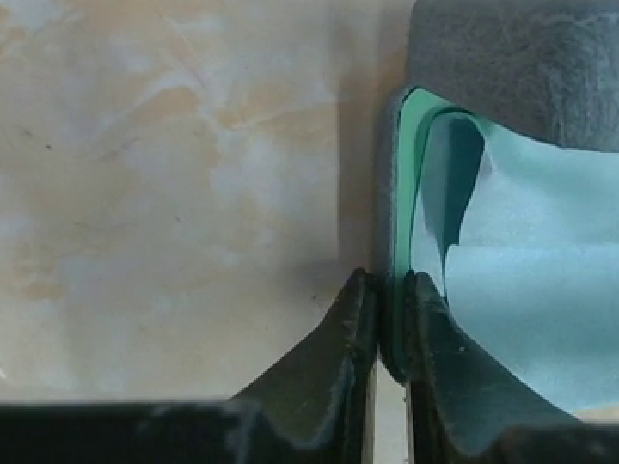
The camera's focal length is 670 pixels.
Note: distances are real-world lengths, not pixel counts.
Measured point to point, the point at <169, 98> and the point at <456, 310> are 3.1 inches apart.
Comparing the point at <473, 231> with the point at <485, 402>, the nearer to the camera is the point at <485, 402>.
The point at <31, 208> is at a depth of 5.6 inches.
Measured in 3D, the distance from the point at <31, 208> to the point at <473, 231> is 3.7 inches.
